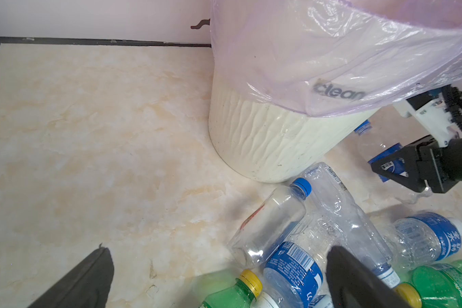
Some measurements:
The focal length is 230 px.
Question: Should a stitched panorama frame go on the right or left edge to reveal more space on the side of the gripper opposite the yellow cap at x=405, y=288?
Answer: left

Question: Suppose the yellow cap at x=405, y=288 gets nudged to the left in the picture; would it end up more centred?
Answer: yes

